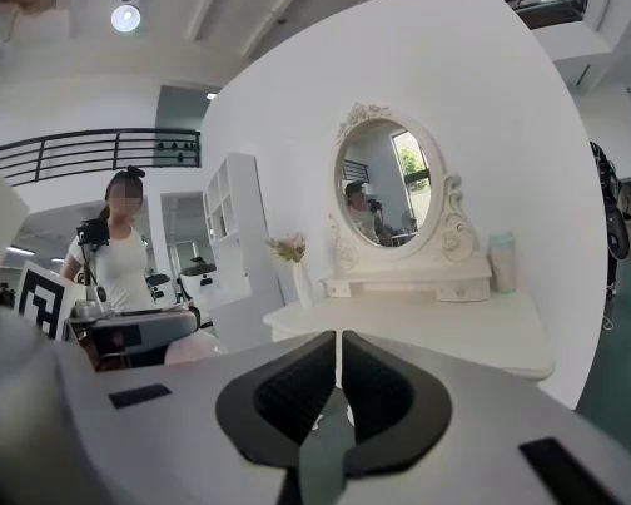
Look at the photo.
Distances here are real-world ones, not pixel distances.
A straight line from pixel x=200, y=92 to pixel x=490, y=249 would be 612.9 cm long.
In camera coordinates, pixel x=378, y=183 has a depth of 77.3 cm.
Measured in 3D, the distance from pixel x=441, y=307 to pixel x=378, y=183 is 56.5 cm.
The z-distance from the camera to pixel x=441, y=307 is 50.7 cm.
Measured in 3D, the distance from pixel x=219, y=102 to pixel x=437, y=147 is 312.5 cm.
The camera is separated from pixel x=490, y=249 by 46.1 cm.
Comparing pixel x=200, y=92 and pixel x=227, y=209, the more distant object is pixel x=200, y=92.
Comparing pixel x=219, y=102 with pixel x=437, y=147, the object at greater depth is pixel x=219, y=102.
